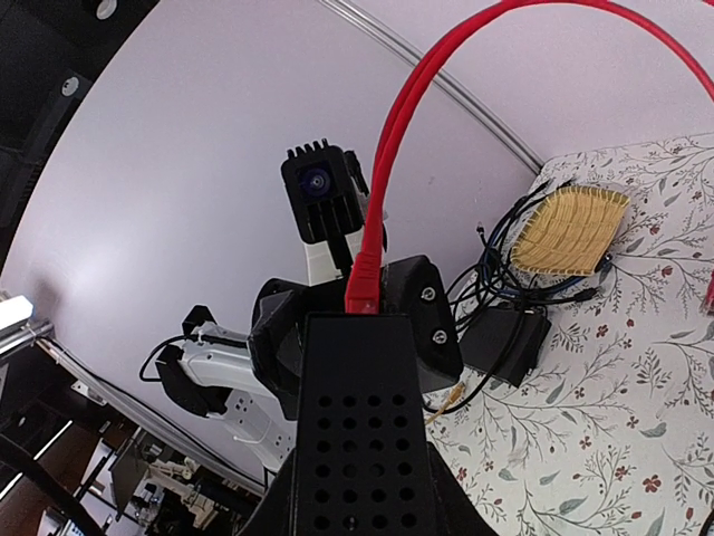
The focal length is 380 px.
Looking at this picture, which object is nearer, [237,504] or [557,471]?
[557,471]

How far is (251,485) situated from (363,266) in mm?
932

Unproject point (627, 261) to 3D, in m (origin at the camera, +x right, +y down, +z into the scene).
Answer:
(0.340, -0.006, 0.400)

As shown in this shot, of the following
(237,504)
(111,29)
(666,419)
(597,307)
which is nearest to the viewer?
(666,419)

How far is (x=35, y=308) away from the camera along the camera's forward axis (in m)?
0.70

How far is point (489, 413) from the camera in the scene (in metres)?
0.47

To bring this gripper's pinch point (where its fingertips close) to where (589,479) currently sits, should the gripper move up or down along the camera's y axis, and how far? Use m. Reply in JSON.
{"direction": "down", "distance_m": 0.149}

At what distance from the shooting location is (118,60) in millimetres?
648

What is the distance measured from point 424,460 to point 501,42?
0.67 m

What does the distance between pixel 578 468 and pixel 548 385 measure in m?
0.12

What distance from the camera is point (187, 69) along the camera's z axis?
2.242 feet

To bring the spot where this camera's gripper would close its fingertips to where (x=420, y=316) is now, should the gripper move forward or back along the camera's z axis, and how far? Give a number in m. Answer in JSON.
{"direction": "forward", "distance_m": 0.081}

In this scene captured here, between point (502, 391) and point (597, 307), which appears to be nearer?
point (597, 307)

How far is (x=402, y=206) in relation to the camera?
2.587 ft

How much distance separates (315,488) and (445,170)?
79.4 cm

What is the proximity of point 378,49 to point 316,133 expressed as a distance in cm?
23.7

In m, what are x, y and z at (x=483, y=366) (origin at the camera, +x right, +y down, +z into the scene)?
(0.176, 0.142, 0.507)

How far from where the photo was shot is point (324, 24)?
71.1cm

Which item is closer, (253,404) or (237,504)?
(253,404)

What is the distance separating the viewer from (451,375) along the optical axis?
0.16m

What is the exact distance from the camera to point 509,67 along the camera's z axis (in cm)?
58.4

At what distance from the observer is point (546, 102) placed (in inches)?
23.51

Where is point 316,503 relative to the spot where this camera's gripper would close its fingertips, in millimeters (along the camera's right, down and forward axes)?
(-9, -10, -34)

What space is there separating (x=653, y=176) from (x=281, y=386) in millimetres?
564

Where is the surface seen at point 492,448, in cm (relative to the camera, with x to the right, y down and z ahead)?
(16.6, 22.7, 41.8)

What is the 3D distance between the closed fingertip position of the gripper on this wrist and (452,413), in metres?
0.49

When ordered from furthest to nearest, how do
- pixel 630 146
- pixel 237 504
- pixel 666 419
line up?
pixel 237 504, pixel 630 146, pixel 666 419
